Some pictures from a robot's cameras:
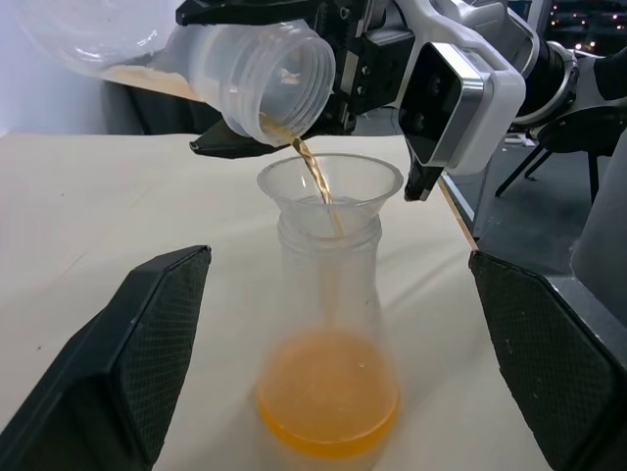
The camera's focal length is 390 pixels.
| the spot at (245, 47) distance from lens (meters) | 0.132 |
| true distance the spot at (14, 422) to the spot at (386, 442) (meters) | 0.190 |
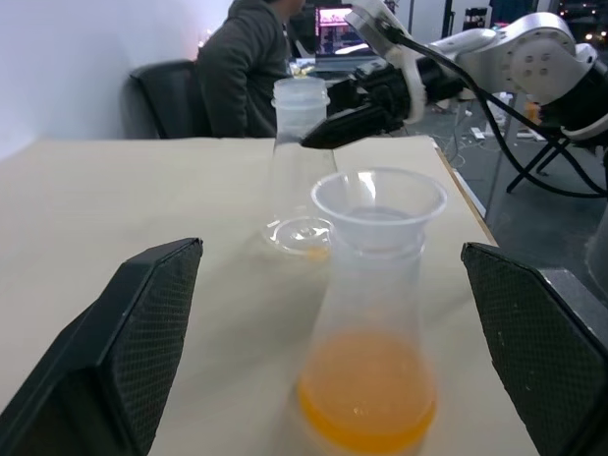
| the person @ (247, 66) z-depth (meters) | 0.889 |
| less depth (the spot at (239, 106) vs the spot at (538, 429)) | spot at (538, 429) |
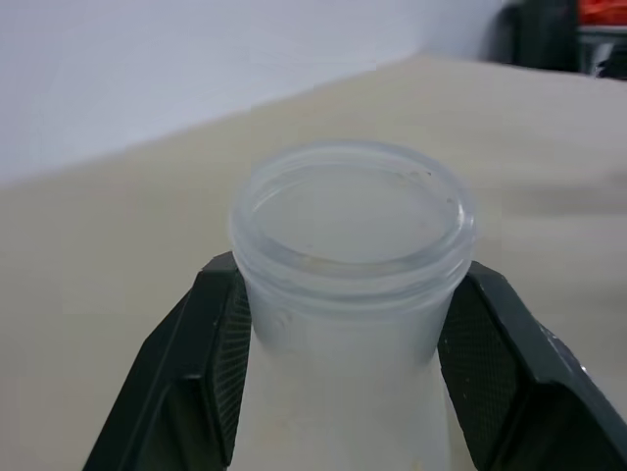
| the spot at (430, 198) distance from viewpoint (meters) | 0.084 |
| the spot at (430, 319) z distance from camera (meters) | 0.074 |
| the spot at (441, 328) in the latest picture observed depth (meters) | 0.082 |
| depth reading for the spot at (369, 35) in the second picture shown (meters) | 0.279 |
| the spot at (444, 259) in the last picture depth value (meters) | 0.069 |
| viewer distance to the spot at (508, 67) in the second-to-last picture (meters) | 0.297 |
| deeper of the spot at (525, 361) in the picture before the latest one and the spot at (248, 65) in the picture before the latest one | spot at (248, 65) in the picture before the latest one |
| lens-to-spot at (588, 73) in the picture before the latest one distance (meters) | 0.295 |
